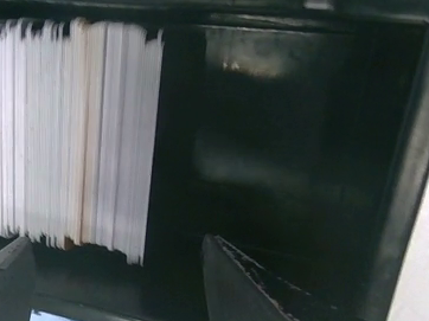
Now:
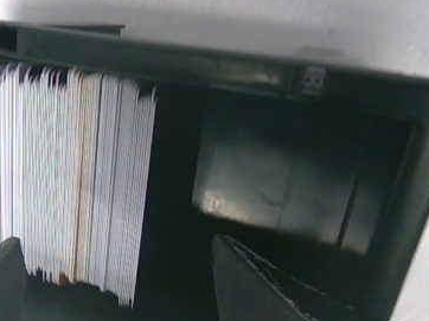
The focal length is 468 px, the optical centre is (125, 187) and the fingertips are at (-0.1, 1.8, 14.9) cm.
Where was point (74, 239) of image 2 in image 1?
[79, 200]
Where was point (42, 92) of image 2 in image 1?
[44, 47]
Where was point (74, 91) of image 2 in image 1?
[78, 43]
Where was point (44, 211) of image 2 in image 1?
[47, 174]
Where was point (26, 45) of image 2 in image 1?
out of view
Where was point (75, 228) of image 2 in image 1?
[80, 188]
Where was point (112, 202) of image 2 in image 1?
[119, 156]
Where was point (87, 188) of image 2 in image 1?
[92, 145]
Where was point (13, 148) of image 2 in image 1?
[15, 110]
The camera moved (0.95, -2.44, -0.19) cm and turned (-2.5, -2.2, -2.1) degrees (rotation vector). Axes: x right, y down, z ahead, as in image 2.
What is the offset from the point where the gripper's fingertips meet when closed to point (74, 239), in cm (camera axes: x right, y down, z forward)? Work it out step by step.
Same point in image 1: (79, 200)
Lens distortion: small
With the camera's turn undone = (79, 200) rotated by (2.5, 2.2, 2.1) degrees = (97, 178)
Parallax in y = 178 - 239 = -61 px
Pixels from centre = 178 - 187 = -9 px
Depth = (focal length * move down - pixels from centre * move ahead) / parallax = (468 * (-2.44) - (-9) * (-0.19)) / (-61) = (-1141.92 - 1.71) / (-61) = -1143.63 / (-61) = 18.7 cm
Right of the camera = (x - centre x) * depth / focal length = (74 - 125) * 18.7 / 468 = -2.0 cm
Down from the camera = (y - centre y) * depth / focal length = (239 - 187) * 18.7 / 468 = 2.1 cm
From the fingertips = (right, down, depth) - fingertips = (-2.0, 2.1, 18.7) - (-0.1, 1.8, 14.9) = (-1.9, 0.3, 3.8) cm
Is that point where the fingertips would close? no
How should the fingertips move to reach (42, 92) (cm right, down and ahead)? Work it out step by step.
Same point in image 1: (44, 47)
Lens distortion: small
With the camera's turn undone = (44, 47) rotated by (2.5, 2.2, 2.1) degrees = (67, 23)
Parallax in y = 23 - 92 = -69 px
Pixels from centre = 23 - 187 = -164 px
Depth = (focal length * move down - pixels from centre * move ahead) / parallax = (468 * (-2.44) - (-164) * (-0.19)) / (-69) = (-1141.92 - 31.16) / (-69) = -1173.08 / (-69) = 17.0 cm
Right of the camera = (x - centre x) * depth / focal length = (42 - 125) * 17.0 / 468 = -3.0 cm
Down from the camera = (y - centre y) * depth / focal length = (92 - 187) * 17.0 / 468 = -3.5 cm
From the fingertips = (right, down, depth) - fingertips = (-3.0, -3.5, 17.0) - (-0.1, 1.8, 14.9) = (-2.9, -5.3, 2.1) cm
Is that point where the fingertips would close? no
